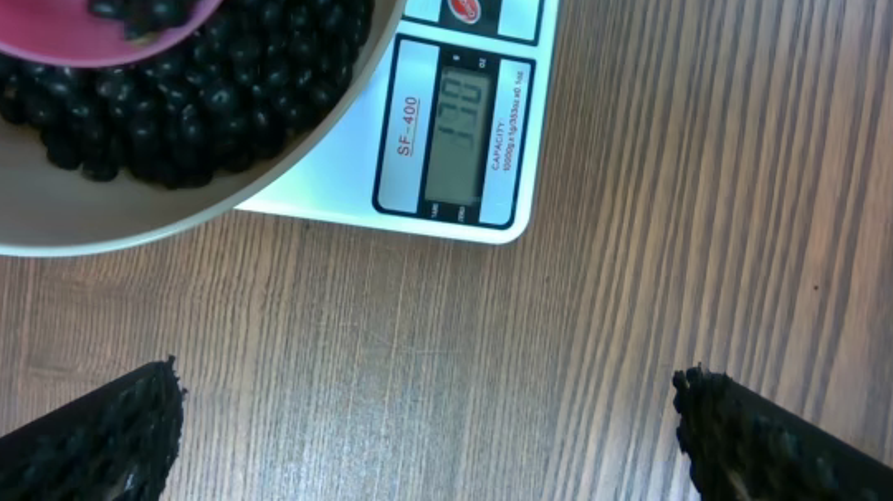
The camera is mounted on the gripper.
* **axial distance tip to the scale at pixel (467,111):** 0.129 m.
